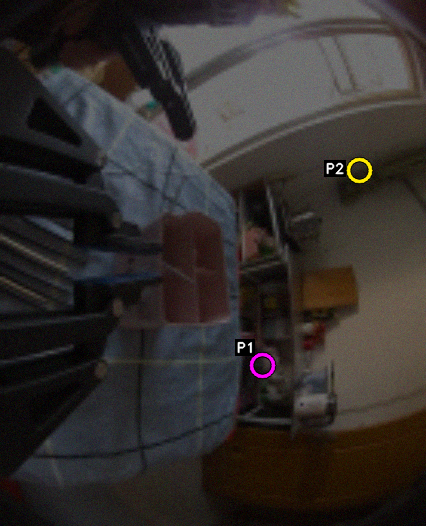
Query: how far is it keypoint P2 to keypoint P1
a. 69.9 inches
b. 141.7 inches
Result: a.
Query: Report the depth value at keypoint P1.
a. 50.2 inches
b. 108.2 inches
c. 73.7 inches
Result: a.
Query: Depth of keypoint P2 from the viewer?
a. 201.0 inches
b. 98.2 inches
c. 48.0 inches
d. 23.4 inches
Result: c.
